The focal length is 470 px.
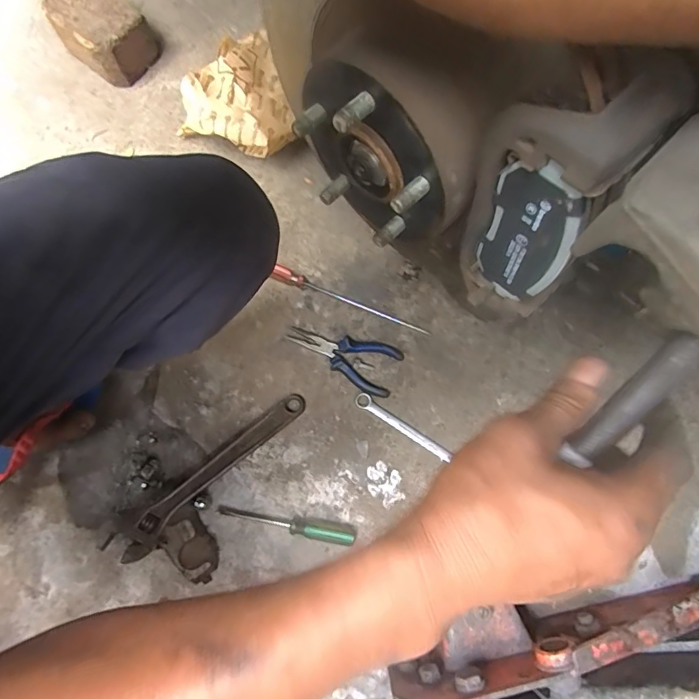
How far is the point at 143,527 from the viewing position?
0.58 m

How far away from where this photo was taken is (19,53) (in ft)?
2.62

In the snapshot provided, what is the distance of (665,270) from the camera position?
0.21 metres

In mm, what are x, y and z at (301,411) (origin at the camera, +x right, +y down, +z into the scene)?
(-65, 85, 635)

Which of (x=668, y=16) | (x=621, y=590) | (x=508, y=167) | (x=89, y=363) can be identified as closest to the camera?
(x=668, y=16)

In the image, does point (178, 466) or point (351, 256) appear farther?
point (351, 256)

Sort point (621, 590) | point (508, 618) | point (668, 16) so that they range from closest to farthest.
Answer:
point (668, 16), point (508, 618), point (621, 590)

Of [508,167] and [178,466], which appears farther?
[178,466]

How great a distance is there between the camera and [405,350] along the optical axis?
0.67 m

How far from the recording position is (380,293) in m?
0.68

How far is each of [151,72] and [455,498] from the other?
0.87 meters

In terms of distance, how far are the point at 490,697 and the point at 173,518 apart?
15.95 inches

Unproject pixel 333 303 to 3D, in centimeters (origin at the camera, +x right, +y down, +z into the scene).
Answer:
(-2.4, -6.5, 68.1)

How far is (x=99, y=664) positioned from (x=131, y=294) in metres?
0.25

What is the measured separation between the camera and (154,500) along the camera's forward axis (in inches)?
23.76

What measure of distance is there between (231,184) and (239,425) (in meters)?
0.34

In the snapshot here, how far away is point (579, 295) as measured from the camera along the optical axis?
0.68 m

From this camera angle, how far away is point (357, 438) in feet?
2.07

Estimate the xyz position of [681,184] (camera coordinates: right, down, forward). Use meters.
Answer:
(0.137, -0.068, 0.197)

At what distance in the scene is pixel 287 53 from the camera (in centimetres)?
37.8

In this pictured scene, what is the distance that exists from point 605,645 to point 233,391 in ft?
1.64

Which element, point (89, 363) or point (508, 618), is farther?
point (508, 618)

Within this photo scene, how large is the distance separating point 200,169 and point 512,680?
21.17 inches
